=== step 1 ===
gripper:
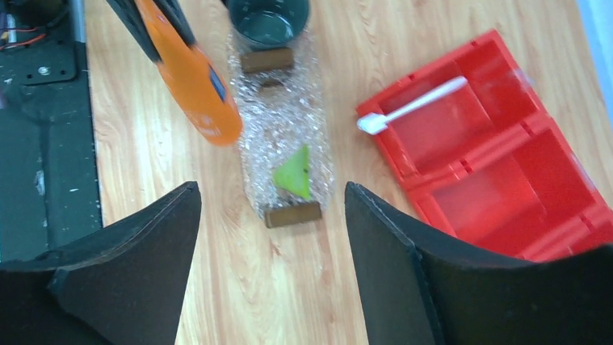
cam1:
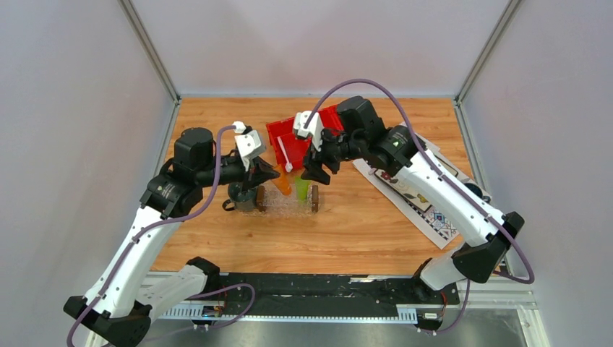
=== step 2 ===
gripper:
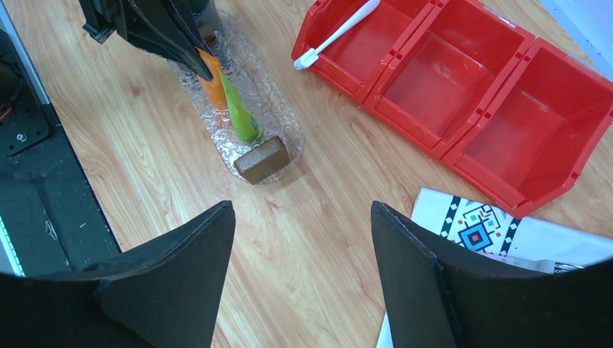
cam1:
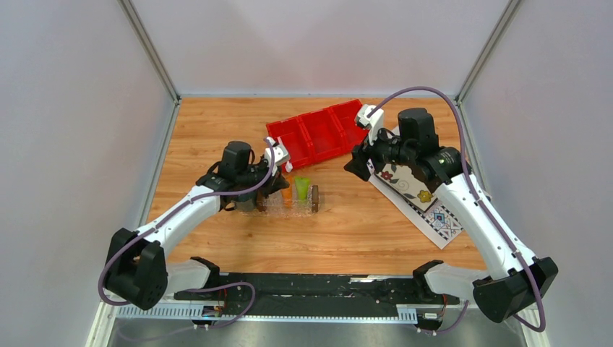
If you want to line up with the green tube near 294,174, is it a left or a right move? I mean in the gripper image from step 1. right
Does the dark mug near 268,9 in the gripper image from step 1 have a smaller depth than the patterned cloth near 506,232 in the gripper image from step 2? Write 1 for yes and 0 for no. 0
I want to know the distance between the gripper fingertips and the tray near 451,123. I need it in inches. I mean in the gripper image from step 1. approximately 16.2 in
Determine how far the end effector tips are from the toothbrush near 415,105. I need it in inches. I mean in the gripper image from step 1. approximately 13.5 in
